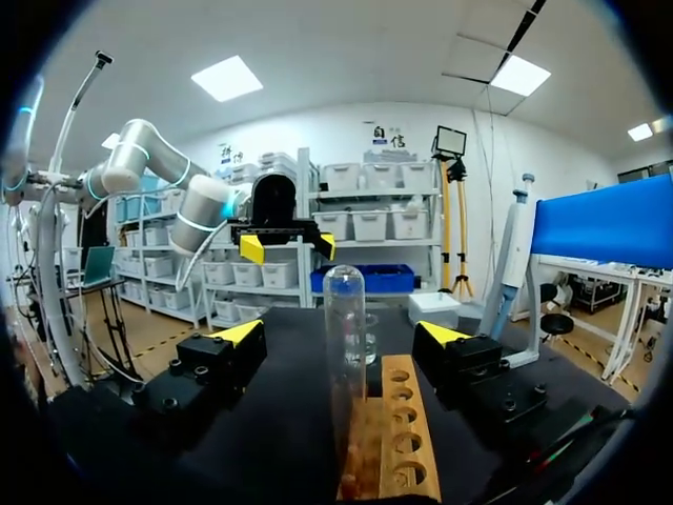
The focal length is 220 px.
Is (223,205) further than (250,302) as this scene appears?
No

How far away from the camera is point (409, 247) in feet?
7.432

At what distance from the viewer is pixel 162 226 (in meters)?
2.611

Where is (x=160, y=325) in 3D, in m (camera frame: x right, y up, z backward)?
(-2.206, -0.975, -1.904)

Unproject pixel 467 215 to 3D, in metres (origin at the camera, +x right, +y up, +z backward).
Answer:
(1.401, 0.339, -2.164)

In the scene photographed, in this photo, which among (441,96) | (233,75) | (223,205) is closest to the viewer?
(223,205)

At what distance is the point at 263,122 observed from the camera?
246.3 cm

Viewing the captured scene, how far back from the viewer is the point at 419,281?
5.962 feet

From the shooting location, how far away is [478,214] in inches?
84.50

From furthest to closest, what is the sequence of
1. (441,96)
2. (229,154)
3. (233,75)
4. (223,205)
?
(229,154), (441,96), (233,75), (223,205)

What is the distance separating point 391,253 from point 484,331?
2.065 m

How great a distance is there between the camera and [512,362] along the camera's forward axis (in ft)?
0.820

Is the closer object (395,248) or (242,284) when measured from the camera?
(242,284)

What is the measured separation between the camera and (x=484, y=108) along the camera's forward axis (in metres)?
2.029

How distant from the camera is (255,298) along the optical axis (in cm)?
226.6

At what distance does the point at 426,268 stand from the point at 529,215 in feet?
7.115

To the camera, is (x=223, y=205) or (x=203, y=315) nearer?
(x=223, y=205)

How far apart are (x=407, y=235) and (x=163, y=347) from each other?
8.175 feet

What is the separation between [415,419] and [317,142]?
2.632 metres

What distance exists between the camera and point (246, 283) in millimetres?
1982

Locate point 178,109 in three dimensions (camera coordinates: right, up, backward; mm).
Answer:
(-2045, 1704, -1819)

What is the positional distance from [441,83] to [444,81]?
0.162ft

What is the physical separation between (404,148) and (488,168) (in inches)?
42.37
